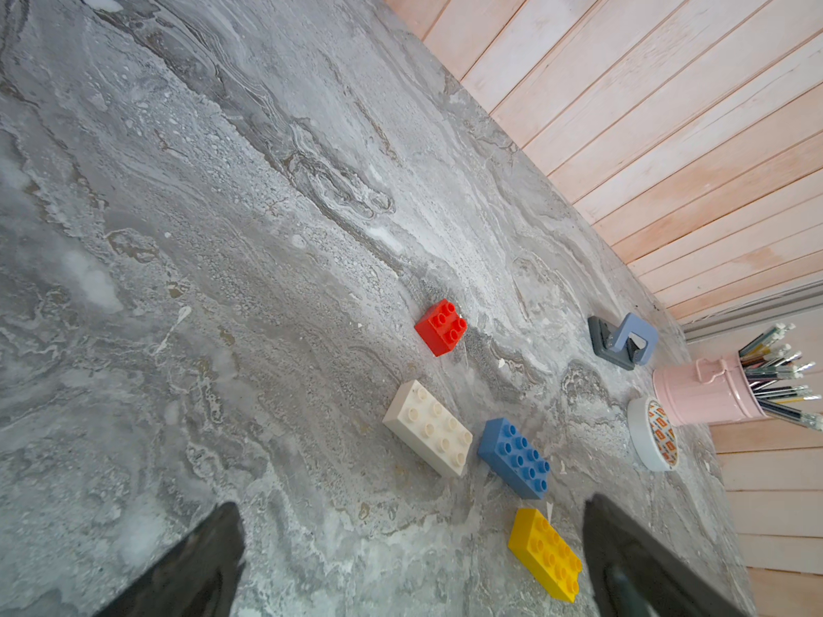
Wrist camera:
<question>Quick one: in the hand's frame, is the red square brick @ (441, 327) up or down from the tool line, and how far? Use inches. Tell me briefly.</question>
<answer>The gripper should go 1.9 in down.</answer>
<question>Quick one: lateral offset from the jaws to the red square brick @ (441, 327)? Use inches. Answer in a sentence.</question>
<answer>The left-right offset of the red square brick @ (441, 327) with respect to the end effector is 0.9 in right.</answer>
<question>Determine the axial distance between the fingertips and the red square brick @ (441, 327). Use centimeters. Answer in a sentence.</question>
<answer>The gripper's remaining advance to be level with the red square brick @ (441, 327) is 18.5 cm.</answer>
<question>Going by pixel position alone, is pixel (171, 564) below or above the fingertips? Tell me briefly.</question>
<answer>In the image, pixel (171, 564) is below the fingertips.</answer>
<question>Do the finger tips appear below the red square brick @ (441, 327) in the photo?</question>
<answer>Yes.</answer>
